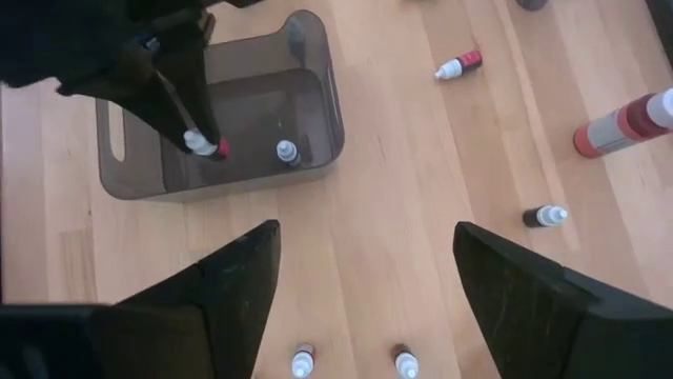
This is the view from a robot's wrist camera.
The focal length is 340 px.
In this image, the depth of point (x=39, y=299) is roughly 33 cm.
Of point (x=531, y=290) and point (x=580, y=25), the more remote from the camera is point (x=580, y=25).
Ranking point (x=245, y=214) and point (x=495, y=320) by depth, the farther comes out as point (x=245, y=214).
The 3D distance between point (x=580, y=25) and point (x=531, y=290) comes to 42 cm.
